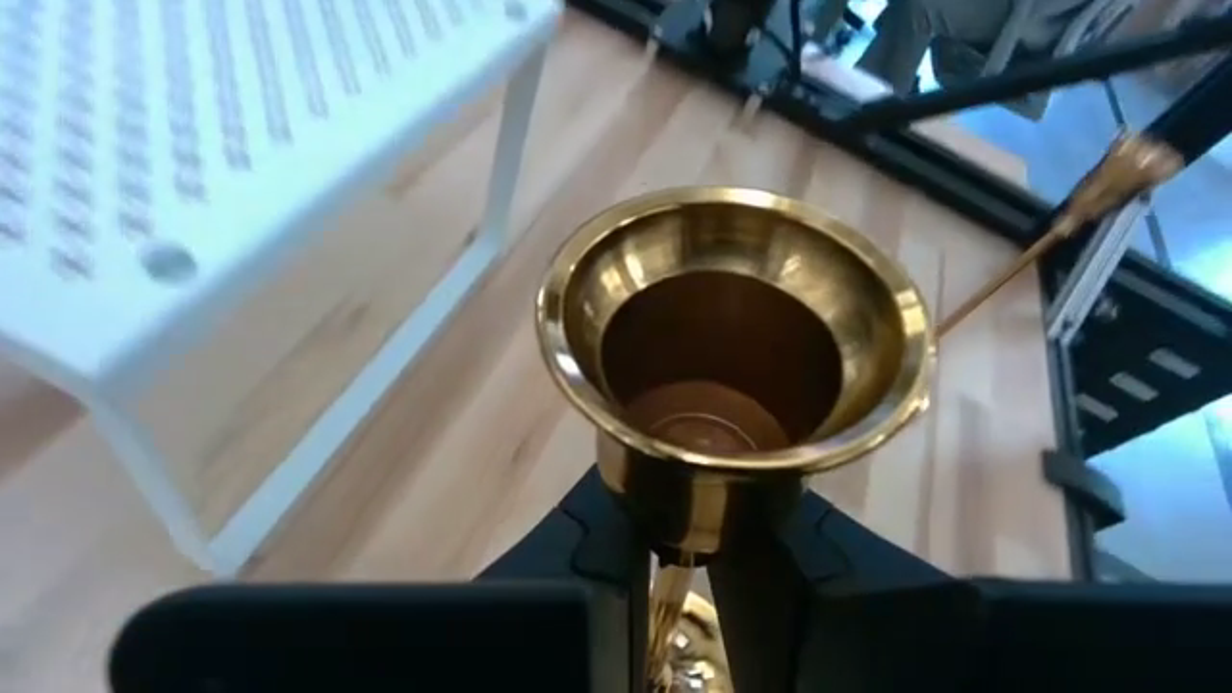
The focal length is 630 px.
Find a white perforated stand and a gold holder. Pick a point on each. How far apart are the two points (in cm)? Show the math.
White perforated stand: at (206, 114), depth ≈ 17.7 cm
Gold holder: at (738, 343), depth ≈ 9.3 cm
Difference across the image ≈ 15.2 cm
Depth difference = 17.7 - 9.3 = 8.4 cm
Distance = sqrt(difference across the image^2 + depth difference^2) = sqrt(15.2^2 + 8.4^2) = 17.4 cm
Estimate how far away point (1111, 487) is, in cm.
44.6
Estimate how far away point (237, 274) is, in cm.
15.6
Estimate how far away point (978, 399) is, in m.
0.47
